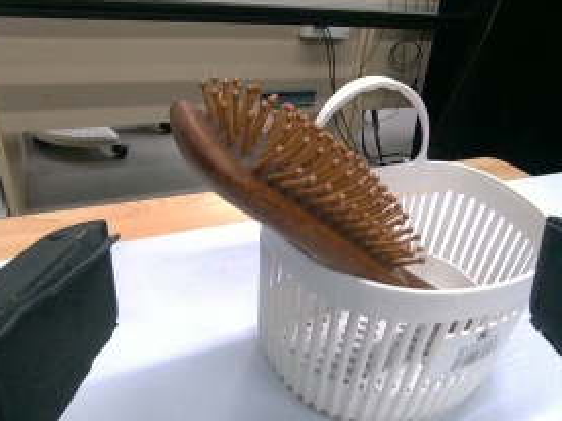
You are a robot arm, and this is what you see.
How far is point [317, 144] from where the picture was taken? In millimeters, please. Depth: 172 millimeters.
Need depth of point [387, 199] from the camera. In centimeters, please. Point [387, 199] sits about 19.5 centimeters away.
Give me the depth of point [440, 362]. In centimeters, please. 21.0 centimeters, roughly.
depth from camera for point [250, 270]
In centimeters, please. Approximately 34.1 centimeters.
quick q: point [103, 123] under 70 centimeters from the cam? no
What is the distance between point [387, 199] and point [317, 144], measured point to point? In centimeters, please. It's about 4.5 centimeters.
